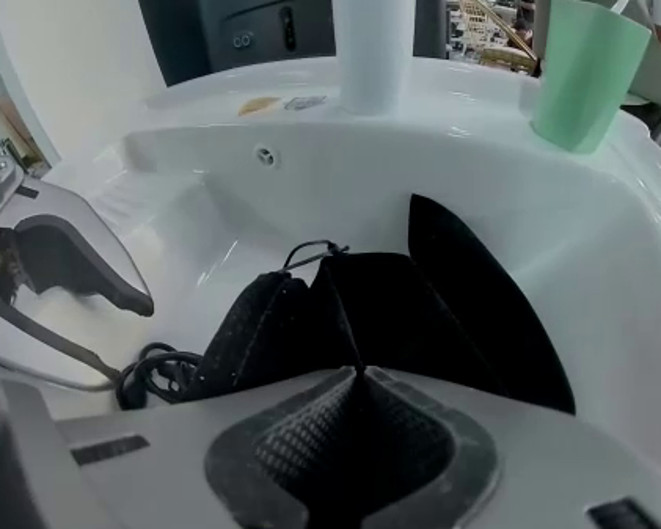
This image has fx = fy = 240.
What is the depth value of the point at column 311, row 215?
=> 226 mm
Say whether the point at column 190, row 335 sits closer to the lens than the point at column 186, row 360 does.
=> no
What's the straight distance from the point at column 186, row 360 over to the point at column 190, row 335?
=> 56 mm
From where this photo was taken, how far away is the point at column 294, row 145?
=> 181 mm
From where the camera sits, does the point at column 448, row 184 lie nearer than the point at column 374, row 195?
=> yes
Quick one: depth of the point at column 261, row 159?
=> 205 mm
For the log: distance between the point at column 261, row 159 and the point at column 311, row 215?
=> 71 mm
